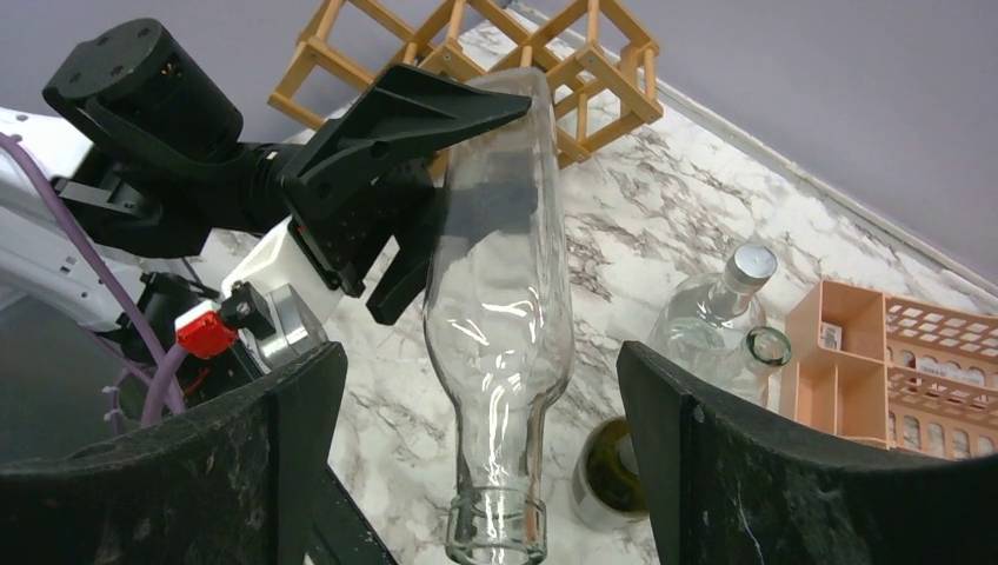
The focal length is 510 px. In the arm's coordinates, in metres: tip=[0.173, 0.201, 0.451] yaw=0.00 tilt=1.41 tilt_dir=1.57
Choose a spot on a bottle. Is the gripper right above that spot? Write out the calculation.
Bottle: at (497, 311)
Spot straight below the gripper: (490, 381)
Offset right in the image ~ 0.003 m
Offset up in the image ~ 0.026 m
Image right, in the arm's axes = (cos(yaw), sin(yaw)) = (cos(0.00), sin(0.00)) = (1.000, 0.000)
Image up, in the arm's axes = (-sin(yaw), cos(yaw)) = (0.000, 1.000)
Move = offset right * image right + offset up * image up = 0.003 * (1.000, 0.000) + 0.026 * (0.000, 1.000) = (0.003, 0.026) m
Goal = tip + move = (0.173, 0.201) + (0.003, 0.026) = (0.176, 0.227) m
Distance to move = sqrt(0.003**2 + 0.026**2) = 0.026 m
Lined up (within 0.02 m)? 0.026 >= 0.02, so no
